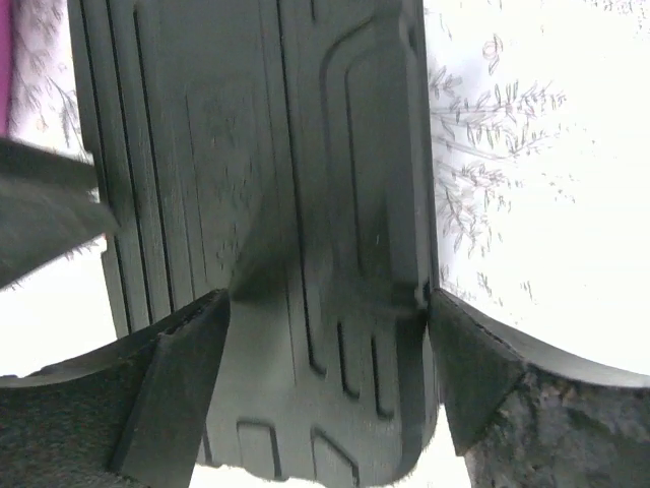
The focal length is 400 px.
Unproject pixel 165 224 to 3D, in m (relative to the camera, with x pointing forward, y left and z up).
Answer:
(0.158, 0.065, 0.010)

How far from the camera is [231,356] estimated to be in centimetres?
15.8

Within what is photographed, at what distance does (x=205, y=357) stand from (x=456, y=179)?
135mm

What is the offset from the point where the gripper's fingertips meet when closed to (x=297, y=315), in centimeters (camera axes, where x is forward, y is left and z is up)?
(-0.3, 1.1, -0.6)

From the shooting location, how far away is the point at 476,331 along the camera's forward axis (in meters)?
0.099

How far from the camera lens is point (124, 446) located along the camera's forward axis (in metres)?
0.074

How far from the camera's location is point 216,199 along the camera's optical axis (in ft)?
0.488

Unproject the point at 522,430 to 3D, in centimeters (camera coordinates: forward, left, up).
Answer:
(7.4, -3.6, -3.4)

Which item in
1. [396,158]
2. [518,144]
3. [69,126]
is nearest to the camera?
[396,158]

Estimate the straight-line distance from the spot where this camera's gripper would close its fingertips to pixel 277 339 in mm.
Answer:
24

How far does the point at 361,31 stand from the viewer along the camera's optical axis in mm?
126

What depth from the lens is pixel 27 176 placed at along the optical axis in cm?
19.2

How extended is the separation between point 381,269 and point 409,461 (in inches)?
2.87

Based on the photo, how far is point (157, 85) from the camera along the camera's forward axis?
0.492 feet

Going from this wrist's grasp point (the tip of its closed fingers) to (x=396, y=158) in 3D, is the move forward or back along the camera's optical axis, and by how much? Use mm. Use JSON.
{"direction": "back", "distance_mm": 20}

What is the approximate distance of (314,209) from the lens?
5.44 inches

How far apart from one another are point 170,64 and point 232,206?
0.058m

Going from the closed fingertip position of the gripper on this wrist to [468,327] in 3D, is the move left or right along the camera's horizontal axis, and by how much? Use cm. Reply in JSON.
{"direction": "right", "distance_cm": 3.7}

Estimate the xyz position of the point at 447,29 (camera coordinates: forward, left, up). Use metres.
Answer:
(0.178, -0.054, 0.099)

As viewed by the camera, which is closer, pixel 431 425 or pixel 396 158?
pixel 396 158

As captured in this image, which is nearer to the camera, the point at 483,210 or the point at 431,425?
the point at 431,425

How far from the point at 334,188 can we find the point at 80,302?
0.746 feet

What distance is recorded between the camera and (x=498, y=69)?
0.572 feet

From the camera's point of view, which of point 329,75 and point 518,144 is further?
point 518,144

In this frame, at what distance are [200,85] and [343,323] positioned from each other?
10.1cm

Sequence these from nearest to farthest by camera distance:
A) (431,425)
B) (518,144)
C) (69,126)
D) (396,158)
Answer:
1. (396,158)
2. (431,425)
3. (518,144)
4. (69,126)

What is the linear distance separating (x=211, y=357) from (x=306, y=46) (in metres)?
0.106
